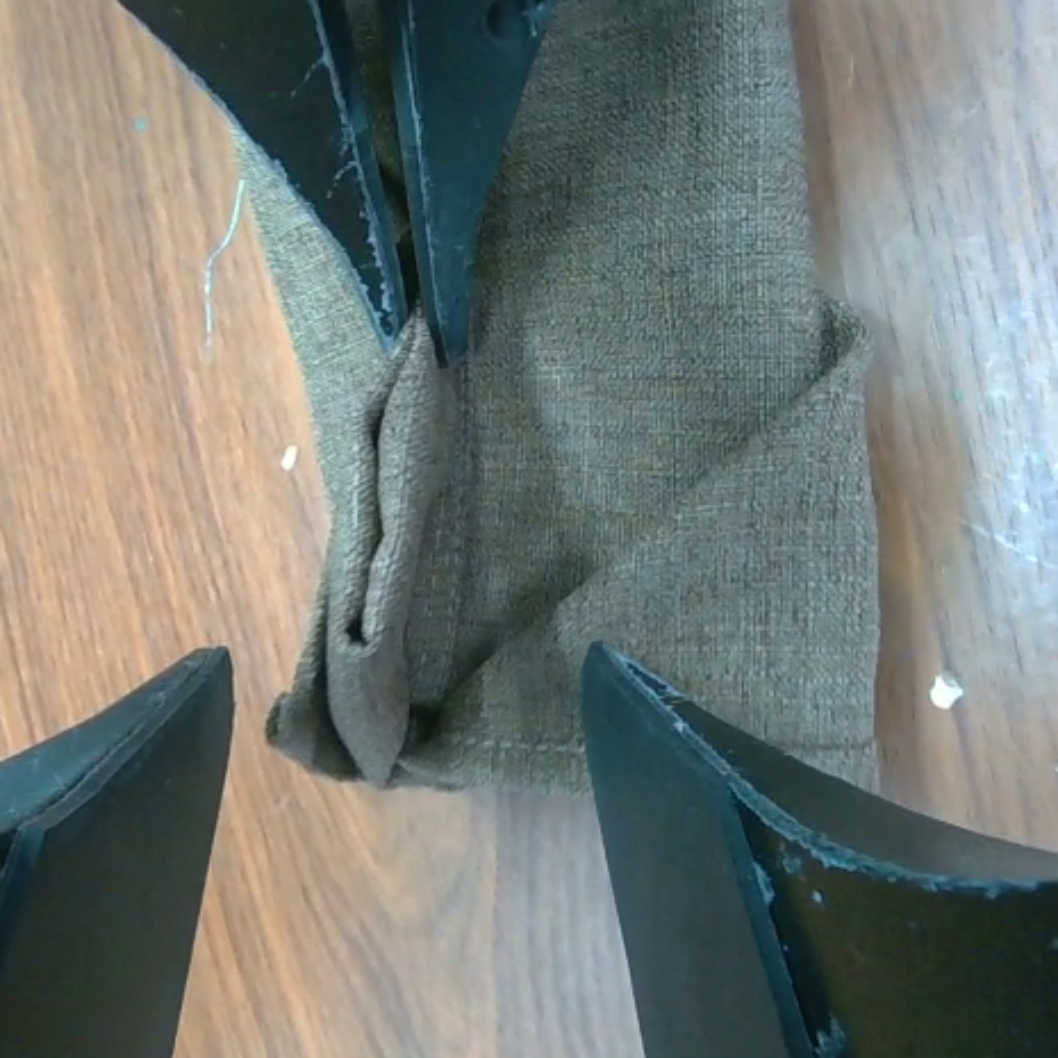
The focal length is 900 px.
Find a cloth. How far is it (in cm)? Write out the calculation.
Pixel: (638, 472)
Edge pixels: (312, 414), (860, 386)
Size in the image = √((860 - 312)² + (414 - 386)²) = 549 px
True size ≈ 10.2 cm
Depth = focal length × true size / size in the image = 900 × 10.2 / 549 = 16.7 cm
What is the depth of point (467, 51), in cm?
10.2
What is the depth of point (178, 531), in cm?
22.8
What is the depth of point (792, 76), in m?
0.145
